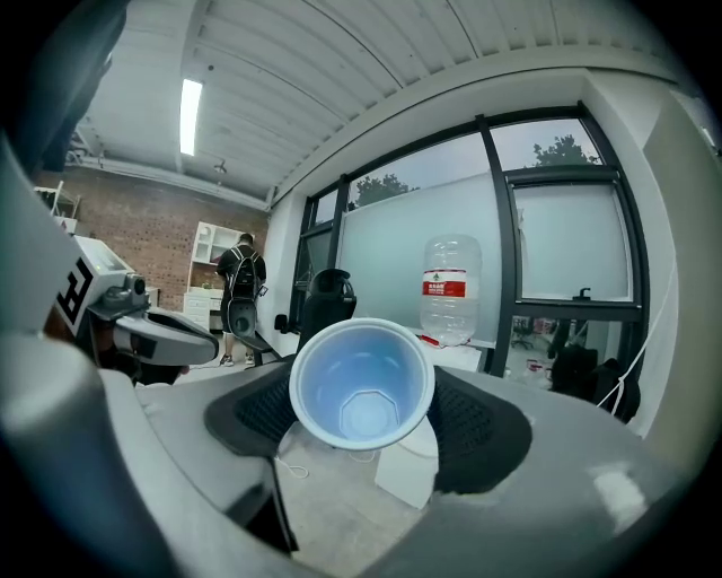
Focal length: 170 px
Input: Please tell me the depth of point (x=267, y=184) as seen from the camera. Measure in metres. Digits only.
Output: 2.58
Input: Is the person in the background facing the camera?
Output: No, the person has their back to the camera.
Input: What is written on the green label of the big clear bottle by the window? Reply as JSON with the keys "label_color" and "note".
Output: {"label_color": "red and white", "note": "The label on the big clear bottle is not green, and its writing is too small to read clearly."}
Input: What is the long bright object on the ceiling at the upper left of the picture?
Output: A ceiling light
